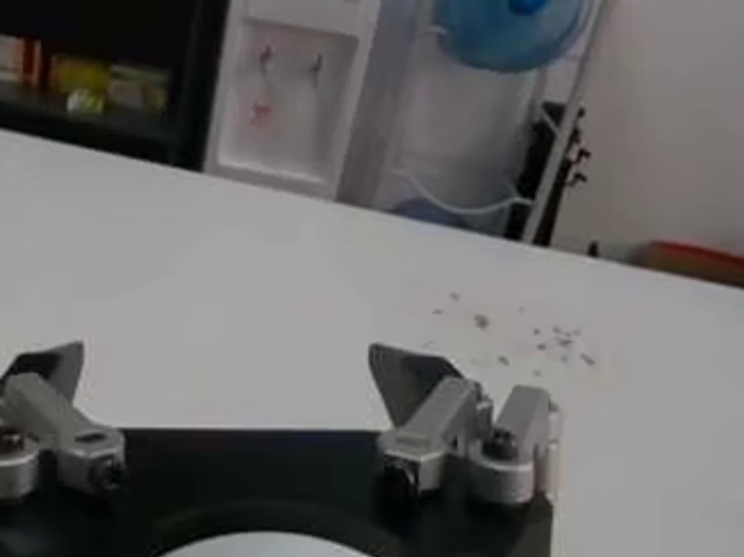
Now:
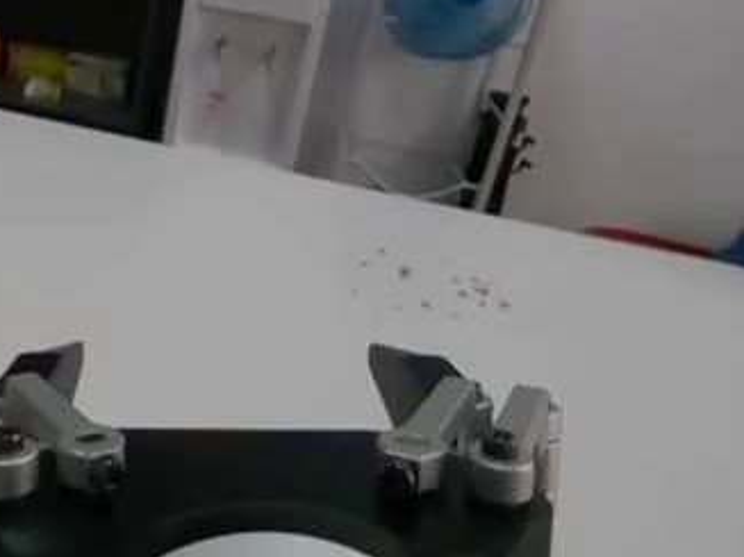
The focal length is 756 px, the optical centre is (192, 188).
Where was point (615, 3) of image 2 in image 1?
[676, 10]
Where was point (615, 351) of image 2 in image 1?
[714, 411]
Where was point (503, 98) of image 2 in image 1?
[558, 110]
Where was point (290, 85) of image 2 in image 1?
[336, 98]
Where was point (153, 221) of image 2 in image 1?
[212, 264]
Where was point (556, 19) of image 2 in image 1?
[615, 28]
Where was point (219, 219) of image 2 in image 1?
[280, 260]
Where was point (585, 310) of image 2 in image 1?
[676, 362]
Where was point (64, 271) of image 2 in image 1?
[123, 324]
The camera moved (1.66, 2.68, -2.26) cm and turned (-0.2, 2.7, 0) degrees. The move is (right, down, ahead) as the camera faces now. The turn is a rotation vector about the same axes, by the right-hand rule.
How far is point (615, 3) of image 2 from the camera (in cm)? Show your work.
Same point in image 1: (676, 10)
Lens distortion: small
With the camera's turn undone = (676, 10) rotated by (0.2, -2.7, 0) degrees = (628, 12)
Parallax in x = 628 - 615 = 13 px
Pixels from centre = 628 - 192 = 436 px
Depth = (focal length * move right - pixels from centre * move ahead) / parallax = (756 * 1.66 - 436 * (-2.26)) / 13 = (1254.96 - (-985.36)) / 13 = 2240.32 / 13 = 172.3 cm
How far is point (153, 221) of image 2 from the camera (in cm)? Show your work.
Same point in image 1: (212, 264)
Lens distortion: small
With the camera's turn undone = (212, 264) rotated by (0.2, -2.7, 0) degrees = (176, 261)
Parallax in y = 261 - 221 = 40 px
Pixels from centre = 261 - 188 = 73 px
Depth = (focal length * move down - pixels from centre * move ahead) / parallax = (756 * 2.68 - 73 * (-2.26)) / 40 = (2026.08 - (-164.98)) / 40 = 2191.06 / 40 = 54.8 cm
